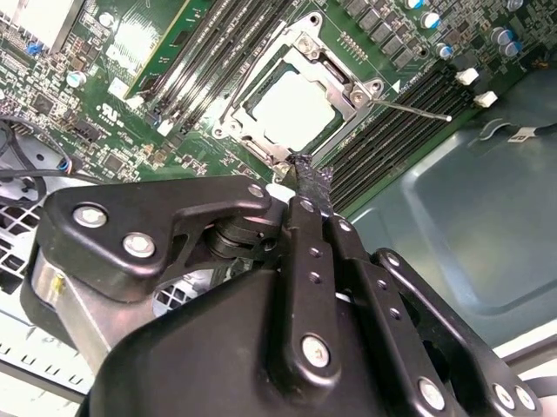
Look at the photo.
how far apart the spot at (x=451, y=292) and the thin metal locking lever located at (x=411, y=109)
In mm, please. Estimated: 120 millimetres.
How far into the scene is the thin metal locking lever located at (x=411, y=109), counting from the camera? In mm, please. Estimated at 224 millimetres.
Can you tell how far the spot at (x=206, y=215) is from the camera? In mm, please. I'd estimate 95 millimetres.
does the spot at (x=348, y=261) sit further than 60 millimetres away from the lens yes
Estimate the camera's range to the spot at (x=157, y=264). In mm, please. 70 millimetres or so.
